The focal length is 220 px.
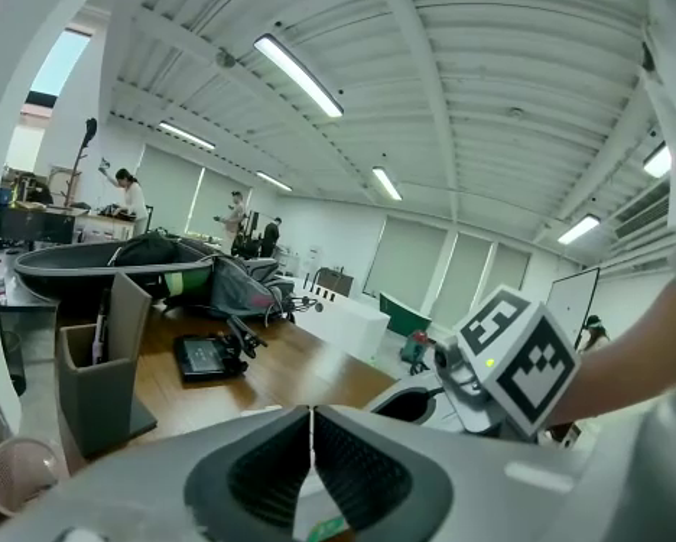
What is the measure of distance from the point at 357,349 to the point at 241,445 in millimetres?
2108

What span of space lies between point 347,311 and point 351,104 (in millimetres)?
2390

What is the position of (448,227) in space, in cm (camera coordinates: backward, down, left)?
(-447.7, -93.1, -232.9)

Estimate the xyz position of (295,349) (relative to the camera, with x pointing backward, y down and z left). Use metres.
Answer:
(-0.498, 0.189, 0.100)

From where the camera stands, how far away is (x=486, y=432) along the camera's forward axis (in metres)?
0.10

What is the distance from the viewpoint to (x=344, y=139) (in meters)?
3.15

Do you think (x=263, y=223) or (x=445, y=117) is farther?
(x=263, y=223)

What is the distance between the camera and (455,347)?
0.561 feet

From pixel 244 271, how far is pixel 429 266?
456.2cm

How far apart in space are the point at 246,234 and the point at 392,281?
3482 millimetres

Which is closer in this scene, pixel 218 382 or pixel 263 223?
pixel 218 382

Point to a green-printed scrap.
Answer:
(325, 534)

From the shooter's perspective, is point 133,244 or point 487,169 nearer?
point 133,244

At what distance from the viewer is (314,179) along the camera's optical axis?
4.75 m

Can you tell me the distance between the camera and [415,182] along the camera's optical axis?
12.279 feet

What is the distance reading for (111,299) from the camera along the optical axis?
0.15 meters

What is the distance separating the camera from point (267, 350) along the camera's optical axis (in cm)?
44.0

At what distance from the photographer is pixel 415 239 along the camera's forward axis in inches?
183.11
